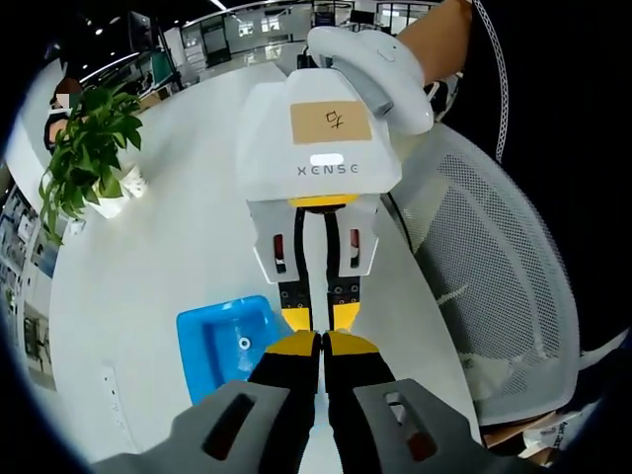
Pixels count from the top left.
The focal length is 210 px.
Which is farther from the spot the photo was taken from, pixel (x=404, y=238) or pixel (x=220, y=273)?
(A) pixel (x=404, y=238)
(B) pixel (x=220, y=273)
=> A
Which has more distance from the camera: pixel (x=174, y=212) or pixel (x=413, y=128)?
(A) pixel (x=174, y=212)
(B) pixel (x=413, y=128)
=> A
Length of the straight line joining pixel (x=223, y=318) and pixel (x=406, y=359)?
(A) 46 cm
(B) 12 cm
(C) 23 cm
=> C
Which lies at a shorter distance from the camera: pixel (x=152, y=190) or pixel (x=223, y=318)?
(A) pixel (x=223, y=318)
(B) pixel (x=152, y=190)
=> A
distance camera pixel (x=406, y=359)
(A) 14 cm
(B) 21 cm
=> B
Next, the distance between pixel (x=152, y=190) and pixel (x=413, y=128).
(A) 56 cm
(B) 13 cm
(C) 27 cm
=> A
